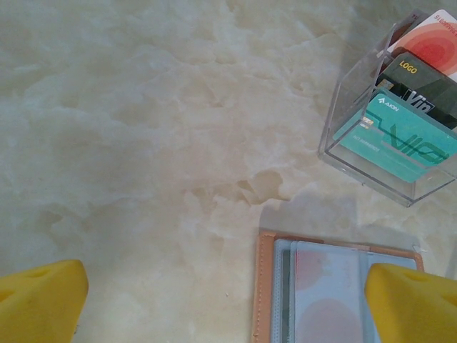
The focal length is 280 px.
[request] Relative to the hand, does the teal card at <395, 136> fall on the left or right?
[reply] Should be right.
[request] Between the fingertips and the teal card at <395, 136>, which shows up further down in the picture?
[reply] The fingertips are further down in the picture.
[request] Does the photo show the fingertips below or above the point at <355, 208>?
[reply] In the photo, the fingertips are below the point at <355, 208>.
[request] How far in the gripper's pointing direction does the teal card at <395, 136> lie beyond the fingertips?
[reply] Approx. 0.160 metres.
